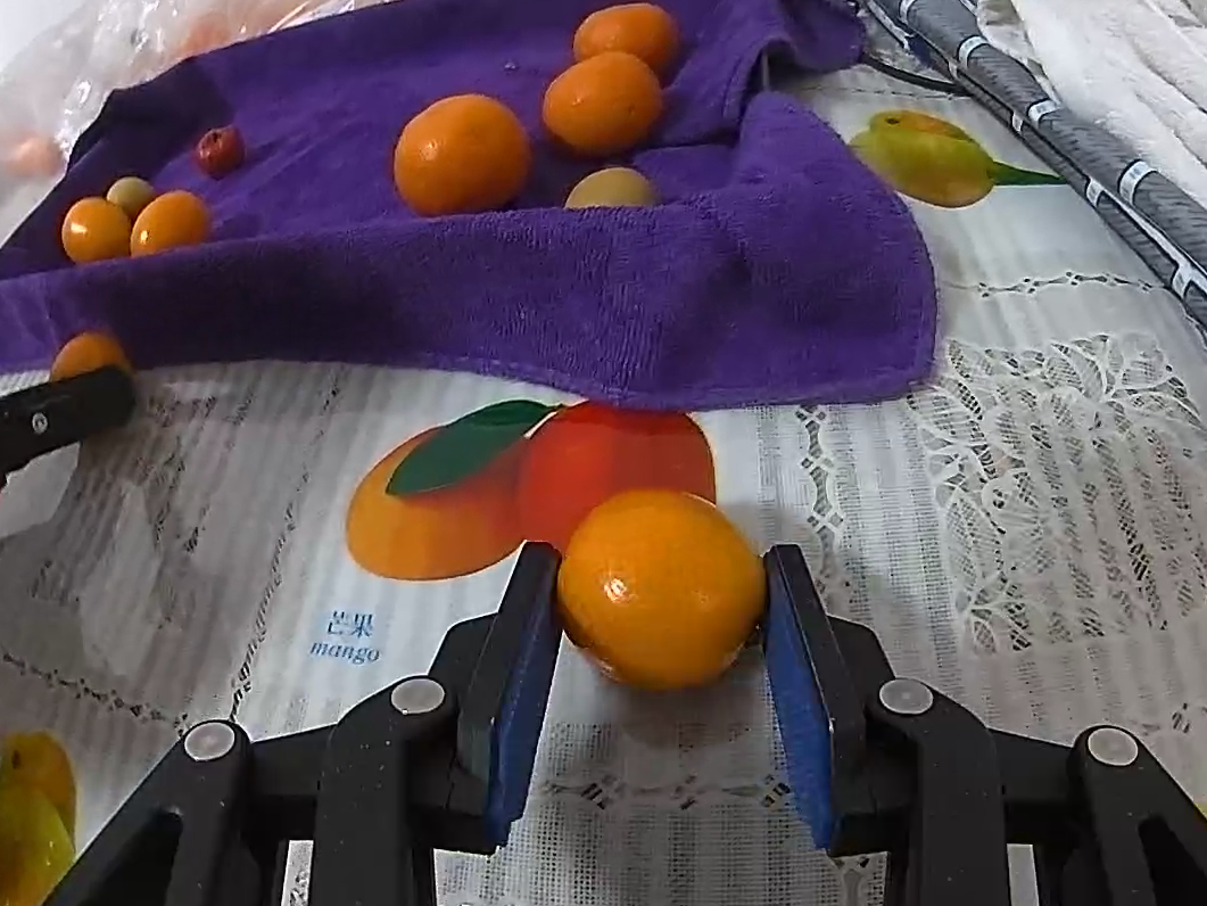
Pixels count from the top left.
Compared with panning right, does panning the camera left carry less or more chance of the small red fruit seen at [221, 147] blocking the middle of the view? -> more
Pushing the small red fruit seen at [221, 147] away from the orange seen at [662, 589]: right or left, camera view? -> left
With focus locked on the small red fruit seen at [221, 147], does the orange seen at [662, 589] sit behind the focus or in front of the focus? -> in front of the focus
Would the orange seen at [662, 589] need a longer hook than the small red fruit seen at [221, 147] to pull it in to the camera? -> no
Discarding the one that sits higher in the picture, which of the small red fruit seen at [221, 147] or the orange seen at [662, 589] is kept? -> the orange
